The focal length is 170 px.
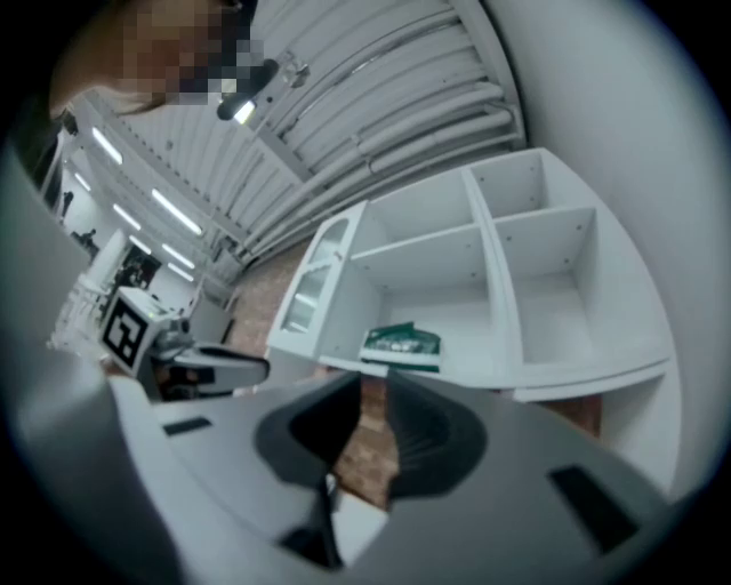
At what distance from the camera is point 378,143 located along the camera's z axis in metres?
0.94

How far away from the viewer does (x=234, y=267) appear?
10.497ft

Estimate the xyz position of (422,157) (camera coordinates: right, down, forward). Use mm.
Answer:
(358, -893, 993)

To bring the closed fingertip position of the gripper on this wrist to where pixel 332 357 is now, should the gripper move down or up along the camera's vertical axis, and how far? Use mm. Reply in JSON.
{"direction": "down", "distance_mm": 137}

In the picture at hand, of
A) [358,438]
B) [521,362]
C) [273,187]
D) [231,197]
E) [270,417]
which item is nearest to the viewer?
[270,417]

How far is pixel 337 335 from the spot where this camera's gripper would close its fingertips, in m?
0.38

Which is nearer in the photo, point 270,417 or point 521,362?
point 270,417

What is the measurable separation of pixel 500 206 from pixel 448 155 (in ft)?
2.20

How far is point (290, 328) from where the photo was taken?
1.715ft

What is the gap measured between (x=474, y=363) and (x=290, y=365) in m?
0.64

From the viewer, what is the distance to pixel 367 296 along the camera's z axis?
610 millimetres

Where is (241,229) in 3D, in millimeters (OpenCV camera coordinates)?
(-2287, -1038, 2580)

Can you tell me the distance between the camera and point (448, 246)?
1.341 feet

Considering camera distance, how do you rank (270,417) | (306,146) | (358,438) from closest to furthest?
(270,417)
(358,438)
(306,146)

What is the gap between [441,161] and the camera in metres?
1.01

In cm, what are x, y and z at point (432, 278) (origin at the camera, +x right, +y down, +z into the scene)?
(20.1, -2.9, 53.6)

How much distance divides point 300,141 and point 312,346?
187.8cm

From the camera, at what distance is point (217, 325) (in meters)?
1.84

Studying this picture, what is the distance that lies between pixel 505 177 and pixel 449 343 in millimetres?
591

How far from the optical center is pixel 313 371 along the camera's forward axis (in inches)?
27.60

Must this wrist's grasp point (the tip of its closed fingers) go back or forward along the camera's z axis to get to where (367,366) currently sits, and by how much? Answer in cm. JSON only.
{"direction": "forward", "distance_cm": 21.4}

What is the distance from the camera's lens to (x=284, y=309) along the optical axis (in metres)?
0.60

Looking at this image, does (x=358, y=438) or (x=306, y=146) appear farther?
(x=306, y=146)

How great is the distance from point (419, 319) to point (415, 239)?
0.901 feet

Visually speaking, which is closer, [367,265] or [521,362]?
[521,362]

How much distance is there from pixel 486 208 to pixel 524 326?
0.33m

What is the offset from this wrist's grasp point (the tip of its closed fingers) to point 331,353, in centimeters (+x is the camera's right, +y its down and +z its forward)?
(-9.6, 12.7, 33.7)
